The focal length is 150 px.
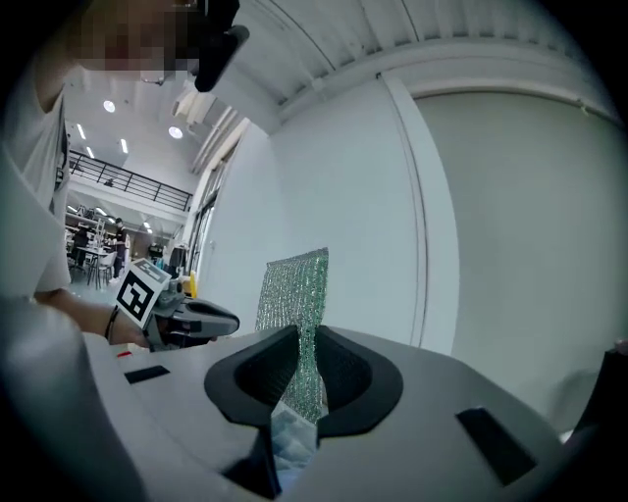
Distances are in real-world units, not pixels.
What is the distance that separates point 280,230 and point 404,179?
670 millimetres

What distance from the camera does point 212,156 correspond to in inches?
135.99

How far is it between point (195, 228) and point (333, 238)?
14.253 ft

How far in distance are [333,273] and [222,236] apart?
128.8cm

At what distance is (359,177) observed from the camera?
610 millimetres

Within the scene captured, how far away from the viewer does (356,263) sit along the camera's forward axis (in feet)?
1.80

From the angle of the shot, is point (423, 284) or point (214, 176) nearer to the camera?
point (423, 284)

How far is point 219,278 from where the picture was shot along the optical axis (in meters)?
1.22

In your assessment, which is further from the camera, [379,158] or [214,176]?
[214,176]

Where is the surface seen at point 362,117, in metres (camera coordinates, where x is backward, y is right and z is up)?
(-0.658, 0.286, 0.761)

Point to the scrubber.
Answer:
(293, 293)

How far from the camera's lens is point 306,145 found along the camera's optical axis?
87.9cm

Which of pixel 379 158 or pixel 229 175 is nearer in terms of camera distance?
pixel 379 158

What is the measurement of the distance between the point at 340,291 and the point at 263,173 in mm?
1130

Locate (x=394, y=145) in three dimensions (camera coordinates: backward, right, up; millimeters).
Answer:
(-530, 366, 464)

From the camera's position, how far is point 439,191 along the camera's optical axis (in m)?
0.39

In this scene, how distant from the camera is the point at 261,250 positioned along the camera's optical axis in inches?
36.00

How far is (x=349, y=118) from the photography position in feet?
2.34
